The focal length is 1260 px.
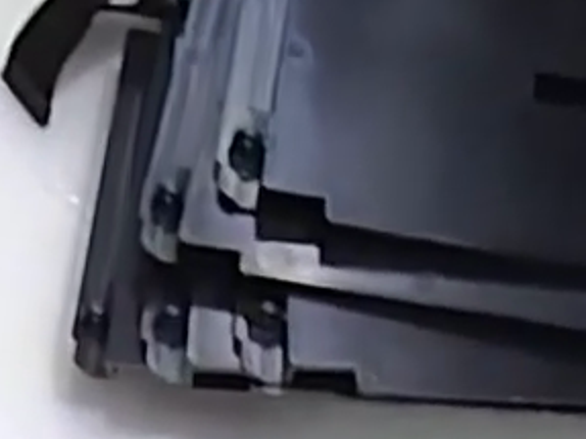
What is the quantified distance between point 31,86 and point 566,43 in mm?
167

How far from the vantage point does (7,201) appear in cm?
39.6

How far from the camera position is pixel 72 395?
36.5cm

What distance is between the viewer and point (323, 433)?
0.355 metres

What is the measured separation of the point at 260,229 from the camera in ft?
1.079

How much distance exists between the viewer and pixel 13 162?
1.326 ft

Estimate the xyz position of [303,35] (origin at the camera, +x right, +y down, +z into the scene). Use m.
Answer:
(0.003, -0.049, 0.339)

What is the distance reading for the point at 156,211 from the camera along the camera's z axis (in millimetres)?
332

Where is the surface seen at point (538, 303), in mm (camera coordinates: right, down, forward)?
(64, 22, 326)

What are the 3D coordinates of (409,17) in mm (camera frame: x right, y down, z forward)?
(32, -55, 345)

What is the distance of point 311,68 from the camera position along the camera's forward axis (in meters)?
0.335

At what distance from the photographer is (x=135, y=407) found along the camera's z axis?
363 mm

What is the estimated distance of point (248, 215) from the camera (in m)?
0.326
